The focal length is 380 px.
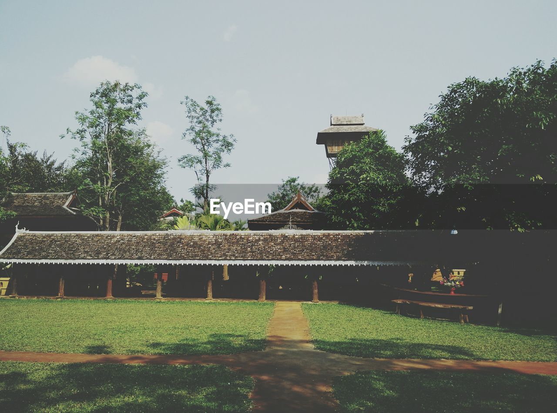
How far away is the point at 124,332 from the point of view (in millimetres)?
13344

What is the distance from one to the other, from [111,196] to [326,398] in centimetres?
4132

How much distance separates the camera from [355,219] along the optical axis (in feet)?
98.7

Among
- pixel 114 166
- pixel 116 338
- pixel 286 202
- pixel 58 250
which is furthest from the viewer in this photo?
pixel 286 202

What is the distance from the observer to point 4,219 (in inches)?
1292

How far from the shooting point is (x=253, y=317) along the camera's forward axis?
56.5 ft

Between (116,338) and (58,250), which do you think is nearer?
(116,338)

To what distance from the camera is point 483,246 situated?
18.5 metres

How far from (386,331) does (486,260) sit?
8462 mm

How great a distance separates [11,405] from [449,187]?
663 inches

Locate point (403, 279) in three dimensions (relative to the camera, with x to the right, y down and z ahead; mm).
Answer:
(7641, 4454, 23547)

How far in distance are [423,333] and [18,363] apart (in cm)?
1224

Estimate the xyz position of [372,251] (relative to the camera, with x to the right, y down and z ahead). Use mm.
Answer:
(5674, 2726, 23141)

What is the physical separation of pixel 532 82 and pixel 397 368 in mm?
15715

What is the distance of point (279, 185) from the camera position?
189ft

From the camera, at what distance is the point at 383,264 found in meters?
21.8

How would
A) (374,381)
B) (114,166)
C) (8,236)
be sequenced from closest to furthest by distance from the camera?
(374,381) < (8,236) < (114,166)

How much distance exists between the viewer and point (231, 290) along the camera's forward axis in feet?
81.8

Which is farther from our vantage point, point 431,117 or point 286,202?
point 286,202

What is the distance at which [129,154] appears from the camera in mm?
43219

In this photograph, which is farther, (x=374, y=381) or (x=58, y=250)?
(x=58, y=250)

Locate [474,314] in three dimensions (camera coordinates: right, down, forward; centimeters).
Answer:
(839, 463, 1648)

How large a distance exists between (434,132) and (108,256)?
794 inches
